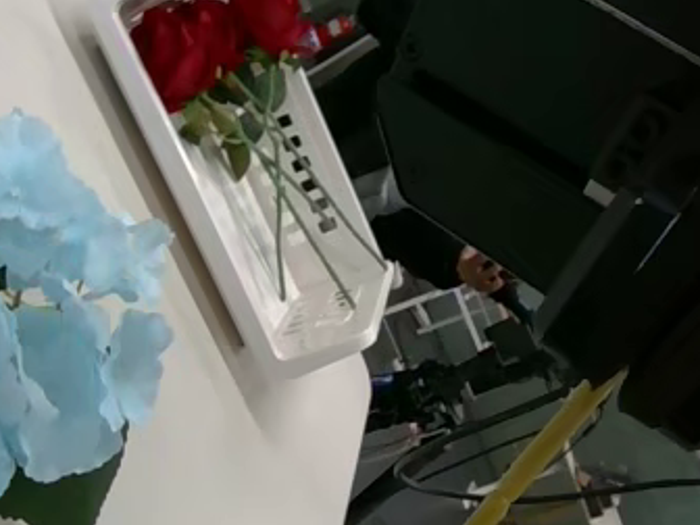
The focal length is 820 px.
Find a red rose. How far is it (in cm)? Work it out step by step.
Location: (271, 19)
Edge pixels: (243, 29), (298, 10)
Size in pixels = √((298 − 243)² + (29 − 10)²) = 58 px
Actual size ≈ 5.5 cm
Distance = focal length × actual size ÷ size in pixels = 820 × 5.5 ÷ 58 = 77.8 cm
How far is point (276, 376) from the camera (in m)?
0.731
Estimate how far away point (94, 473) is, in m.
0.392
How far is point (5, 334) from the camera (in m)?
0.324
